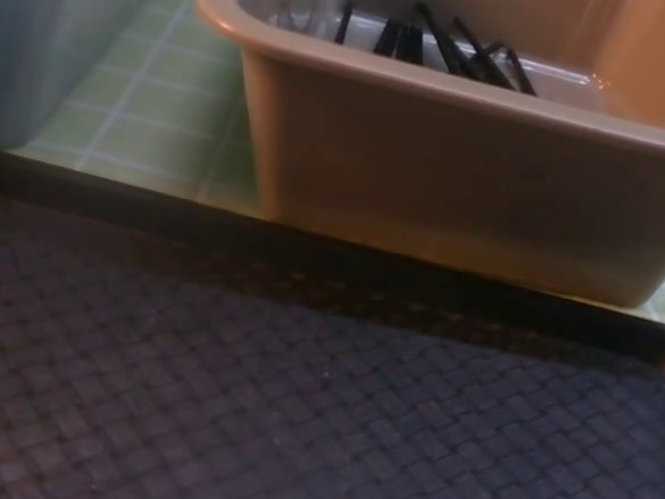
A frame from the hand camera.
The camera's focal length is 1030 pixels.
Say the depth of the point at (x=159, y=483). The camera is 10.5 in from the point at (x=159, y=483).
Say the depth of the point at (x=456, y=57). The camera is 20.2 in from the point at (x=456, y=57).
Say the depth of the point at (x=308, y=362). The camera is 12.3 in from the point at (x=308, y=362).
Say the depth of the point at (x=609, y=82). The camera is 20.7 in from the point at (x=609, y=82).
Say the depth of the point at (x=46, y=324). The camera is 12.2 in from the point at (x=46, y=324).
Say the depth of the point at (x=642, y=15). The camera is 20.0 in from the point at (x=642, y=15).
